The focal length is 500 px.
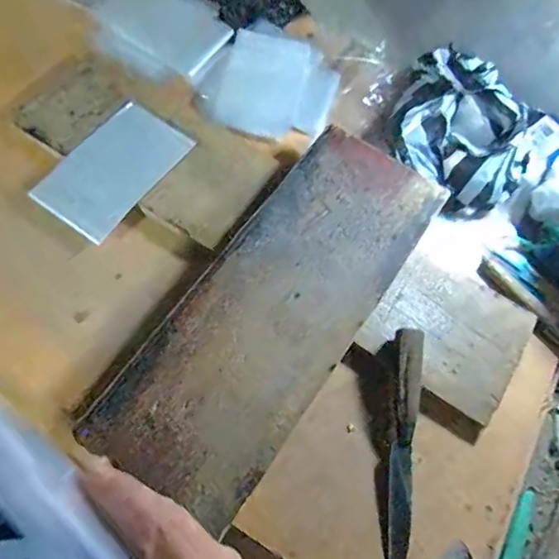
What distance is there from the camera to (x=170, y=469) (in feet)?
1.58

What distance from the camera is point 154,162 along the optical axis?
62.1 cm

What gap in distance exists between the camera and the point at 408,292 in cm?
60.1

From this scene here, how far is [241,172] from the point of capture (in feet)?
2.17

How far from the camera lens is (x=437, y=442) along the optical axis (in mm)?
541

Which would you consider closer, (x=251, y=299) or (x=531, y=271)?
(x=251, y=299)

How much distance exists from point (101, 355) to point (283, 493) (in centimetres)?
24.6

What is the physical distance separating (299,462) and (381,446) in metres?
0.09

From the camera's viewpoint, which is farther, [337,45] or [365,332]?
[337,45]

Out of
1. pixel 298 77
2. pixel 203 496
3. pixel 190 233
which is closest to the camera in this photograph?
pixel 203 496

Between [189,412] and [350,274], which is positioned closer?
[189,412]

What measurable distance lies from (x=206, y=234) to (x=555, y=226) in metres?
0.44

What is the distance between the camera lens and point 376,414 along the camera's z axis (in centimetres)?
54.2

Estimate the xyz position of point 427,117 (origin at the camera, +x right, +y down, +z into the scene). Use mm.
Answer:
(197, -215, 656)

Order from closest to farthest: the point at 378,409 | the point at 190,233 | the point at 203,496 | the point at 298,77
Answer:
the point at 203,496
the point at 378,409
the point at 190,233
the point at 298,77

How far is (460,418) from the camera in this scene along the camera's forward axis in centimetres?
54.4

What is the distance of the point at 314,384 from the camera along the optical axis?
0.52 meters

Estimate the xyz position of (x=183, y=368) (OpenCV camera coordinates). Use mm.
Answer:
(-100, 93, 516)

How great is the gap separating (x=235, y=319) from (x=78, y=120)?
1.140ft

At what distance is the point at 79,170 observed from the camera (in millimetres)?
602

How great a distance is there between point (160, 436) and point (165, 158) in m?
0.34

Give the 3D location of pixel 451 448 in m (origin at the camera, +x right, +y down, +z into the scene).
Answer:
(0.187, 0.185, 0.540)

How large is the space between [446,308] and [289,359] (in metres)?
0.21
